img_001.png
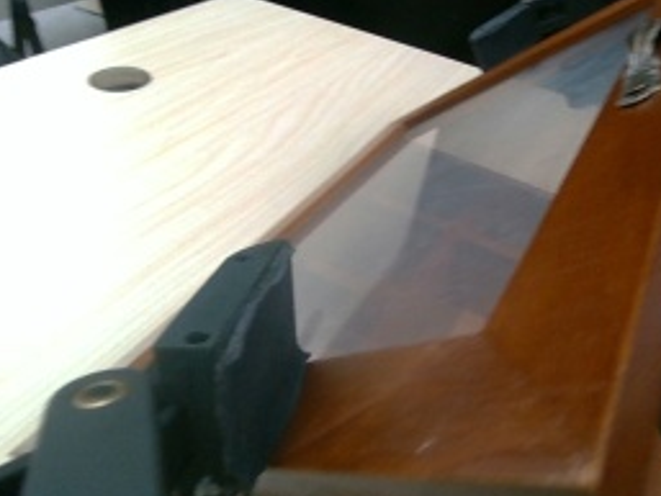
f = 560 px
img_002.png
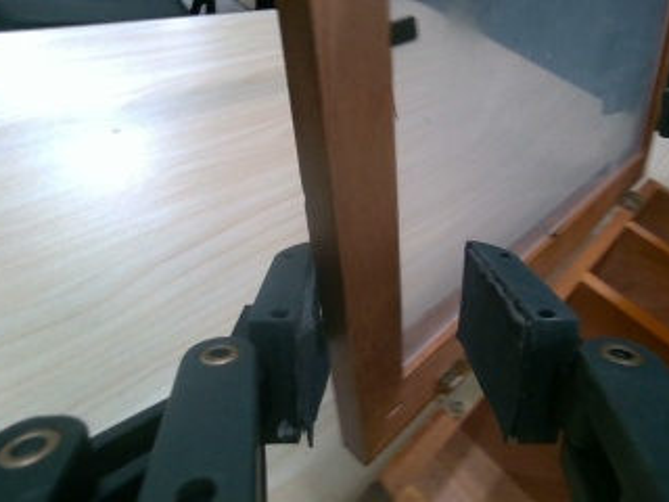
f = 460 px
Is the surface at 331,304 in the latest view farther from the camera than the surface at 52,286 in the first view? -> no
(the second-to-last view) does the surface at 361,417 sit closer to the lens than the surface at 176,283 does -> yes
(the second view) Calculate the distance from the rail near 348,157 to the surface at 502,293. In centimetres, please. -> ~3.5 cm
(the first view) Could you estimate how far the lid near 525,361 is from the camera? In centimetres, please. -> ~6.5 cm
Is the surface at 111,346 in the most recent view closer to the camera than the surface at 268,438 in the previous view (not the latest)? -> no
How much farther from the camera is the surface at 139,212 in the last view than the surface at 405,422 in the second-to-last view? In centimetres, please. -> 15.7 cm
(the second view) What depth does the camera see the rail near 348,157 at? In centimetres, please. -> ~6.9 cm
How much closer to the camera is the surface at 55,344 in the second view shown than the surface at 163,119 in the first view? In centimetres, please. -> 28.8 cm
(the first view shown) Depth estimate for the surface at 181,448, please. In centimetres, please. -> ~7.3 cm
